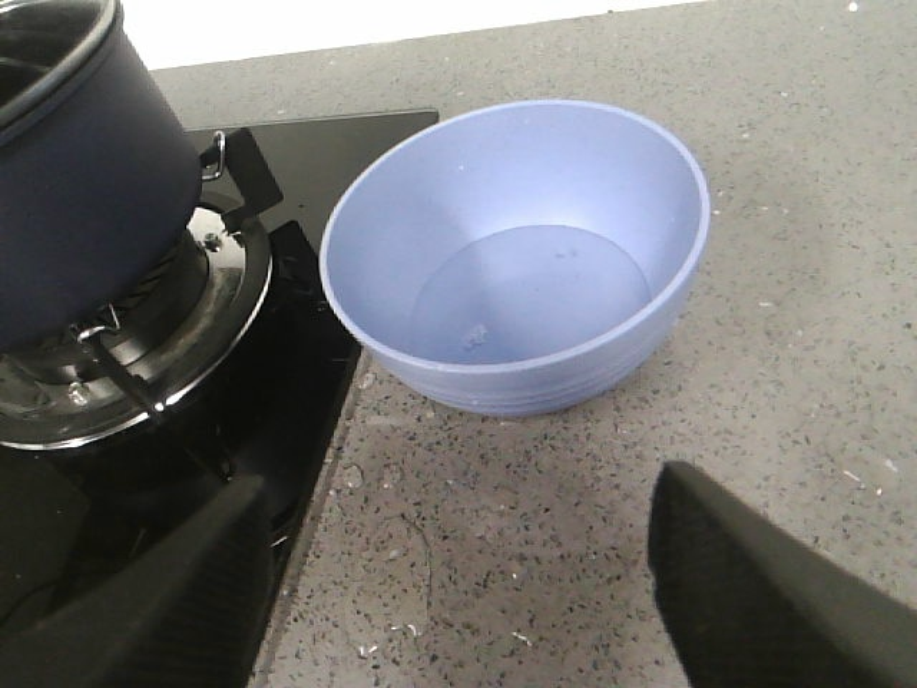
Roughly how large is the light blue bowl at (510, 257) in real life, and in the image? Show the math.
Actual size ≈ 14.2 cm
Opposite edges: (395, 375), (650, 120)
Size in the image = √((650 − 395)² + (375 − 120)²) = 361 px
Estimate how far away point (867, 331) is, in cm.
28.3
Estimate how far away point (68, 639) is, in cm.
7.0
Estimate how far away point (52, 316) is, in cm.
28.2
